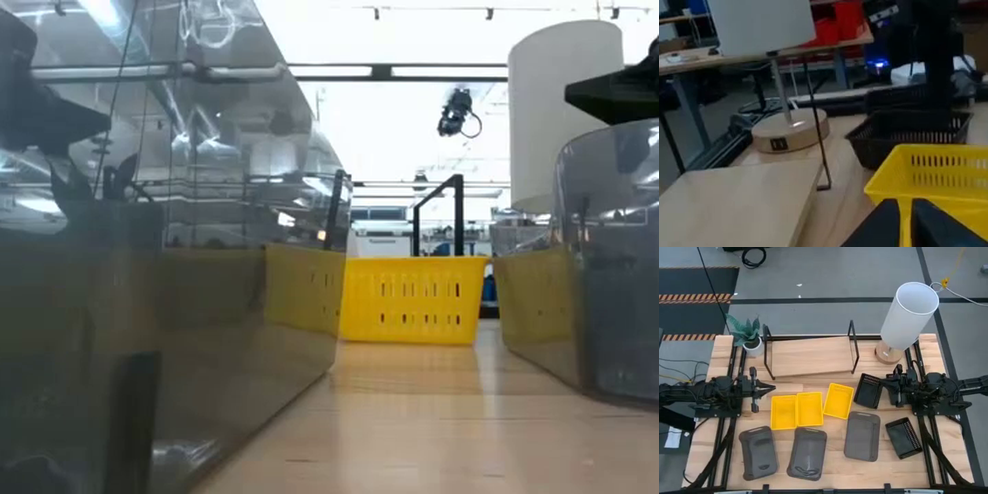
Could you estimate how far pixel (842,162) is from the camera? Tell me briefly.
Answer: Somewhere near 585 millimetres.
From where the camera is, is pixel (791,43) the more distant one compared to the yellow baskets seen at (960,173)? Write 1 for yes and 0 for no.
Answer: 1
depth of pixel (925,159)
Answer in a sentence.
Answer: I'd say 443 millimetres.
